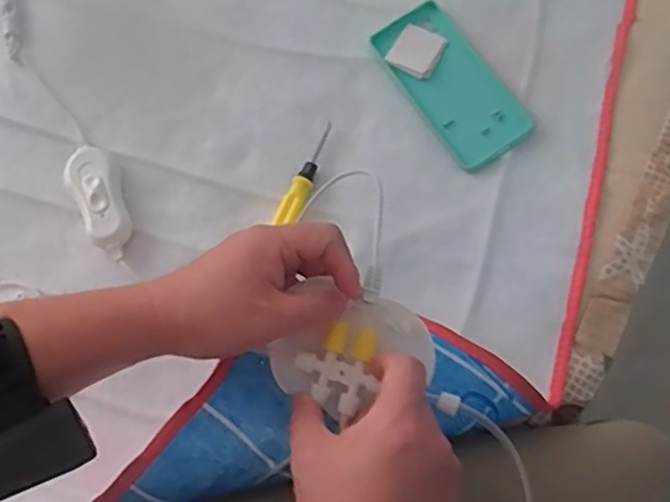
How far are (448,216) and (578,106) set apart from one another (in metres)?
0.151

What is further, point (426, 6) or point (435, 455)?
point (426, 6)

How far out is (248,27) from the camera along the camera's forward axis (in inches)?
25.19

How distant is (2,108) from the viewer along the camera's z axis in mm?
615

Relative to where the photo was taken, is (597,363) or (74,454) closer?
(74,454)

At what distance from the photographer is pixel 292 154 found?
1.952 feet

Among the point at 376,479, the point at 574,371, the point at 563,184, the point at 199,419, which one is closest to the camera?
the point at 376,479

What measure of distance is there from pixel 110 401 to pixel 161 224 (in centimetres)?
15.6

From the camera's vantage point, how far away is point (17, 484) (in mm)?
341

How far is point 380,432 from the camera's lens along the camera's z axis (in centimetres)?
35.0

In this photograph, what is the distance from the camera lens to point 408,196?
1.904ft

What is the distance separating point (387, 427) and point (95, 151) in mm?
384

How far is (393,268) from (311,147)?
0.135 meters

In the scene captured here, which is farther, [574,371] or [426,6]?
[426,6]

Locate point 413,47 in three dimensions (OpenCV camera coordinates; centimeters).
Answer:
(7.2, -18.8, 61.0)

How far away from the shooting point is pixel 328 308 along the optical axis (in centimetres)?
40.7

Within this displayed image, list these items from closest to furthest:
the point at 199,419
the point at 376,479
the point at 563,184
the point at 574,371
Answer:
the point at 376,479 → the point at 199,419 → the point at 574,371 → the point at 563,184

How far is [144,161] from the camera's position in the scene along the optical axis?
0.599 meters

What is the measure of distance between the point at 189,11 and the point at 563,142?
37.7cm

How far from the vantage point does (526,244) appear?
1.800ft

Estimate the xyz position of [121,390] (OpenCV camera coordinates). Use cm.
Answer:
(-17.2, 11.2, 53.2)

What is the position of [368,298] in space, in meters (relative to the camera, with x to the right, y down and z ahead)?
(0.021, 0.031, 0.428)

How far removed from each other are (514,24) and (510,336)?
295 millimetres
